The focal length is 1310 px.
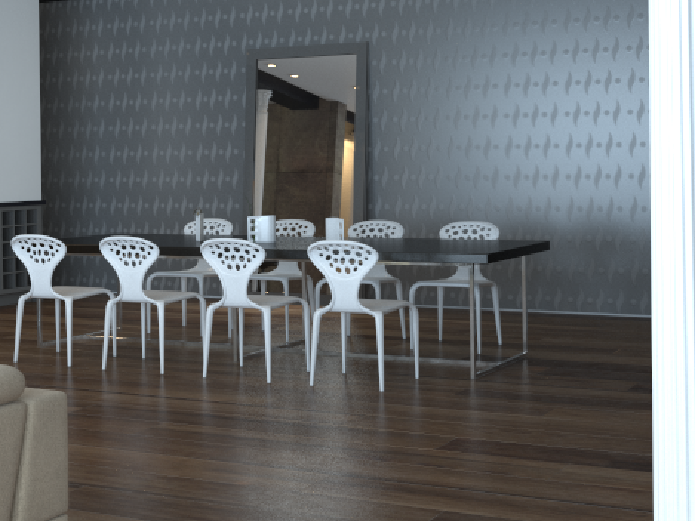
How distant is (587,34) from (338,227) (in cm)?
329

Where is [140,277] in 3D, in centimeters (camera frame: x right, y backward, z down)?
(-126, -795, 10)

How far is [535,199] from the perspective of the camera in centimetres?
1087

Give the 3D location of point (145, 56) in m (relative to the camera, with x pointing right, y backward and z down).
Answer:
(-1.93, -12.38, -1.95)

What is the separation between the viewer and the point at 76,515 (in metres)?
4.81

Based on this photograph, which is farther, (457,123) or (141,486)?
(457,123)

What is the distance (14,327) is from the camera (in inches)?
399

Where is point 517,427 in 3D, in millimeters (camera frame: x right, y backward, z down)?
(798, -6383, 781)

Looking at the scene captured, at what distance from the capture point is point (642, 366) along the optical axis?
816 centimetres

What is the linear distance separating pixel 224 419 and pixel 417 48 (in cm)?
545

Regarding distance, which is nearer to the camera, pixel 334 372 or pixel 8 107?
pixel 334 372

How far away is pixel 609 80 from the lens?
1053cm

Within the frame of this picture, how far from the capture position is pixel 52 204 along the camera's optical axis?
12985mm

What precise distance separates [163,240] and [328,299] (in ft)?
8.86

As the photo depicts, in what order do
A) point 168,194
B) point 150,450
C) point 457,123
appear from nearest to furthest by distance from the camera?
point 150,450 < point 457,123 < point 168,194

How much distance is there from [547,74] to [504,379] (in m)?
3.81

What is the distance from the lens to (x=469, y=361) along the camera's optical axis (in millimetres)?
8249

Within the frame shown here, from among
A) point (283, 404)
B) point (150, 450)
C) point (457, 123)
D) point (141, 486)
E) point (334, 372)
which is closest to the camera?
point (141, 486)

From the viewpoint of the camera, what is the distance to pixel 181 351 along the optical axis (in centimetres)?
885

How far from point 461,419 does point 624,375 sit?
65.3 inches

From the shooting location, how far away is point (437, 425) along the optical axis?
21.1 feet

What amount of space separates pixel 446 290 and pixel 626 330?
75.4 inches

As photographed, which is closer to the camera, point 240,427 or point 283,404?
point 240,427
